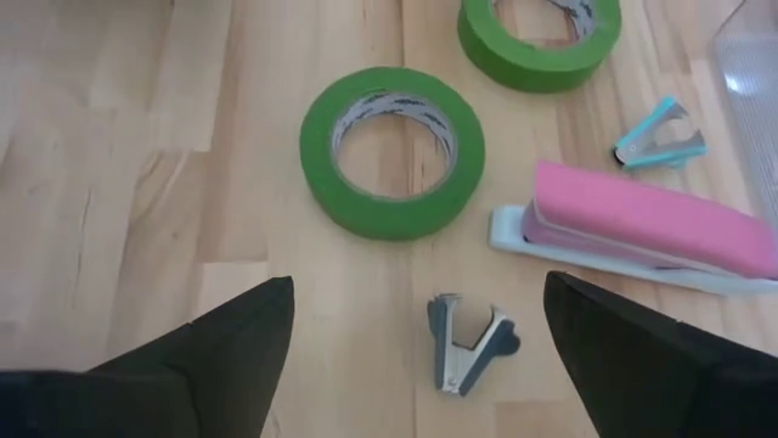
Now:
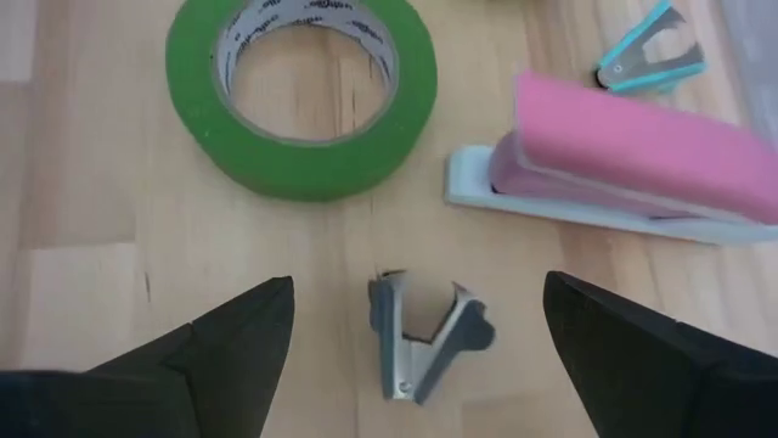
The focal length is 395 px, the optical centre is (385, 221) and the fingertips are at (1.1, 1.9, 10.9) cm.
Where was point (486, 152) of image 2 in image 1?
[520, 211]
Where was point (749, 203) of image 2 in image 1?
[725, 259]
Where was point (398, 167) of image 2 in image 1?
[454, 218]
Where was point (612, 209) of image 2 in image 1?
[621, 259]
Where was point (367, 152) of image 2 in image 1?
[432, 208]
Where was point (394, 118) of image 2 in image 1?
[452, 184]
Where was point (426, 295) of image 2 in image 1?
[471, 314]
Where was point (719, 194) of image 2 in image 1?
[695, 249]
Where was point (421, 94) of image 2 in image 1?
[472, 167]
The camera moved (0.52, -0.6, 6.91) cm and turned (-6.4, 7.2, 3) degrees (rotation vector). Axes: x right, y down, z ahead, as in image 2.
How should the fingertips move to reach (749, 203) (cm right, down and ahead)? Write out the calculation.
Same point in image 1: (725, 259)
Lens distortion: small
Without the rotation = (725, 259) rotated by (6.4, -7.2, -3) degrees = (646, 198)
Shift in x = 646 - 749 = -103 px
Pixels from centre = 646 - 385 = 261 px
Depth = (focal length · move right - pixels from centre · move ahead) / shift = (395 · 0.52 - 261 · 6.91) / (-103) = (205.4 - 1803.51) / (-103) = -1598.11 / (-103) = 15.5 cm
Right of the camera ≈ 14.5 cm
Down from the camera ≈ -0.7 cm
Offset = (right, down, depth) - fingertips = (14.5, -0.7, 15.5) - (1.1, 1.9, 10.9) = (13.4, -2.6, 4.6) cm
Between the fingers? no
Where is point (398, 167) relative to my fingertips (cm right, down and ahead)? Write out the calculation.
Same point in image 1: (454, 218)
Lens distortion: small
Without the rotation = (454, 218) rotated by (6.4, -7.2, -3) degrees = (403, 172)
Shift in x = 403 - 398 = 5 px, too small to triangulate
Estimated depth ≈ 18.1 cm
Right of the camera = (x - centre x) · depth / focal length = (398 - 385) · 18.1 / 395 = 0.6 cm
Down from the camera = (y - centre y) · depth / focal length = (167 - 221) · 18.1 / 395 = -2.5 cm
Offset = (right, down, depth) - fingertips = (0.6, -2.5, 18.1) - (1.1, 1.9, 10.9) = (-0.5, -4.4, 7.2) cm
Between the fingers? no
